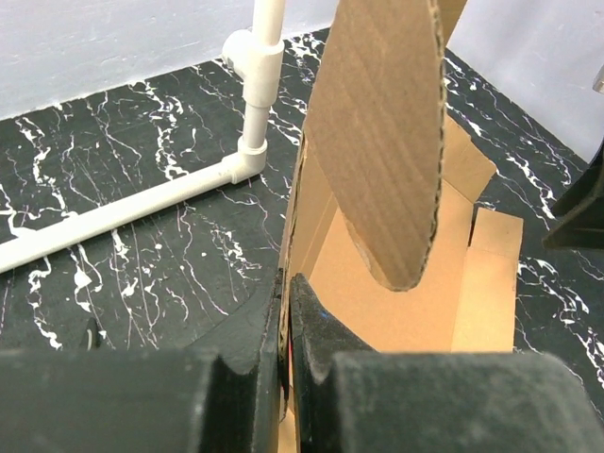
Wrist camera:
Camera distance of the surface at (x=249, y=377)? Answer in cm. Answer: In this image, the depth of the surface at (x=249, y=377) is roughly 4.4 centimetres.
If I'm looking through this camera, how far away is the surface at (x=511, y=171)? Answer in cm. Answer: In this image, the depth of the surface at (x=511, y=171) is roughly 58.3 centimetres.
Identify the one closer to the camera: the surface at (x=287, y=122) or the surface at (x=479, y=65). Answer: The surface at (x=287, y=122) and the surface at (x=479, y=65) differ in depth, and the closer of them is the surface at (x=287, y=122).
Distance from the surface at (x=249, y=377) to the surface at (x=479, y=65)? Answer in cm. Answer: Taking depth into account, the surface at (x=479, y=65) and the surface at (x=249, y=377) are 79.7 centimetres apart.
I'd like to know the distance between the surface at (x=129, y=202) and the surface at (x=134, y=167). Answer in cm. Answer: The surface at (x=129, y=202) and the surface at (x=134, y=167) are 7.4 centimetres apart.
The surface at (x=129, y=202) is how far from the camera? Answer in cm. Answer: The depth of the surface at (x=129, y=202) is 42.7 centimetres.
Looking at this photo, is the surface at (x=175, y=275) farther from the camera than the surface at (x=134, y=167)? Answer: no
